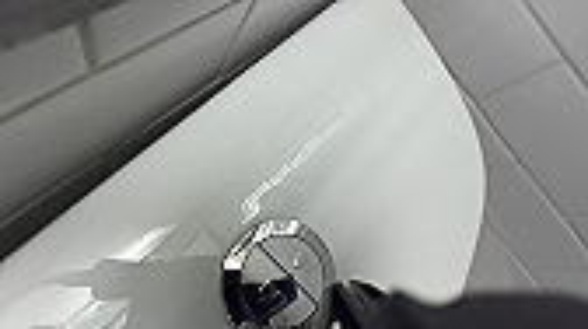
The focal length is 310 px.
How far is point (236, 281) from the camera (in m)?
0.139
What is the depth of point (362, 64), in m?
0.203
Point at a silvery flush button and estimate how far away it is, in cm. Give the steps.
Location: (278, 267)
Opposite edges: (225, 274), (334, 274)
Apparent size = 334 - 225 = 109 px
Actual size ~ 5.3 cm
Depth = focal length * actual size / apparent size = 310 * 5.3 / 109 = 15.1 cm
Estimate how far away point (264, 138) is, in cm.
16.2
